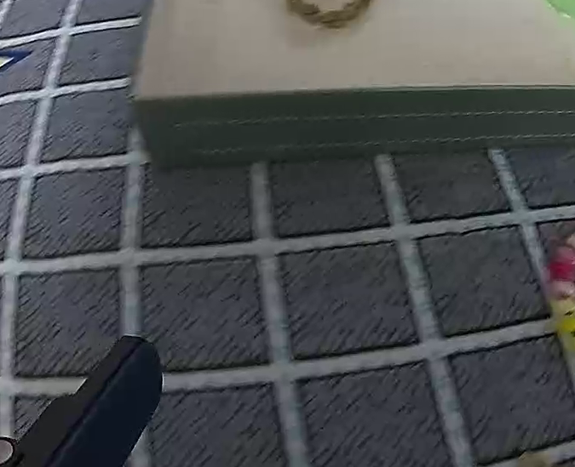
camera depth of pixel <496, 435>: 13.0 cm
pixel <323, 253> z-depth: 16.0 cm
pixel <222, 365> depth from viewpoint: 14.4 cm
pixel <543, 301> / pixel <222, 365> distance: 9.9 cm
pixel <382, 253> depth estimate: 16.0 cm
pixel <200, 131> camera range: 15.9 cm
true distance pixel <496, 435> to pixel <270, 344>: 6.8 cm
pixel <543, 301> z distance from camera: 14.9 cm
